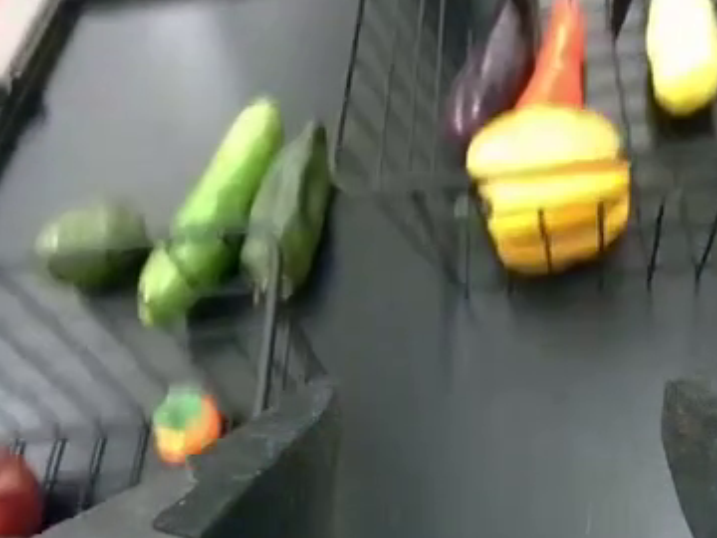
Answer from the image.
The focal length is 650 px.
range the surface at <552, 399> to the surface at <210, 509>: 10.8 inches
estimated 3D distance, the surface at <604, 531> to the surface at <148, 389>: 10.7 inches
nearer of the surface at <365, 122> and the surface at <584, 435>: the surface at <584, 435>
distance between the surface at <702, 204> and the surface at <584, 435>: 5.9 inches
